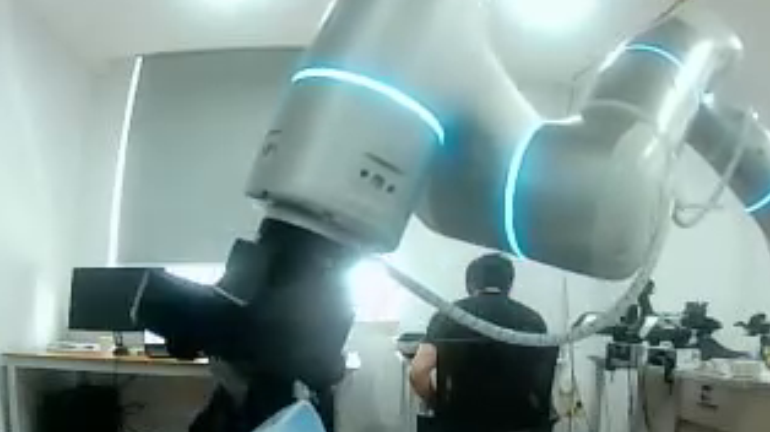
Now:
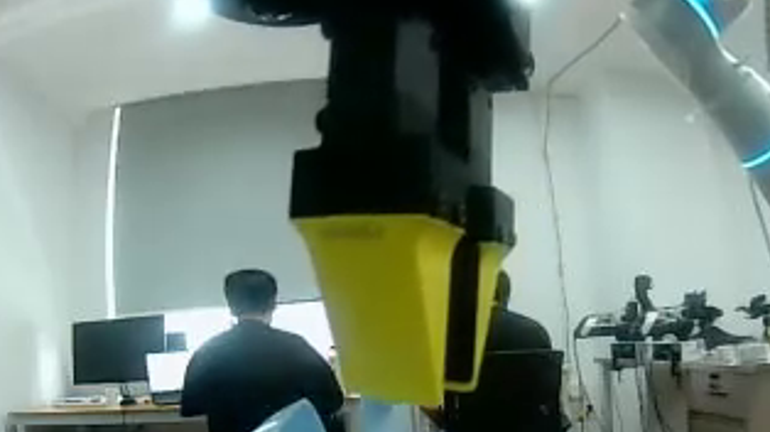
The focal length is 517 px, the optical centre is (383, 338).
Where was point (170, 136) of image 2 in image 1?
[190, 90]
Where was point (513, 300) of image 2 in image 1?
[515, 288]
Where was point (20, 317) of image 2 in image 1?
[21, 258]
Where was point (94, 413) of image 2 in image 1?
[86, 360]
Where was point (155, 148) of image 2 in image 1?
[175, 101]
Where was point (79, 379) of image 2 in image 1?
[74, 324]
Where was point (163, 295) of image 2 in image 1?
[166, 247]
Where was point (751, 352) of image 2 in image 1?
[745, 368]
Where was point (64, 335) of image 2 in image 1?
[64, 279]
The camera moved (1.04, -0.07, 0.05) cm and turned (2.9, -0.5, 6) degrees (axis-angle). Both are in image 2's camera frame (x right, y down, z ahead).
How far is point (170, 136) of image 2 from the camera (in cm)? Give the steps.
In image 1: (190, 90)
Lens distortion: too large to triangulate
Depth ≈ 269.3 cm
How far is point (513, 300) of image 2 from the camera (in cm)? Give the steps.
In image 1: (515, 288)
Lens distortion: small
Corrected for the turn = (515, 288) rotated by (-2.9, 0.5, -6) degrees = (515, 300)
Parallax in x = 515 − 513 = 2 px, too small to triangulate
Depth ≈ 287.3 cm
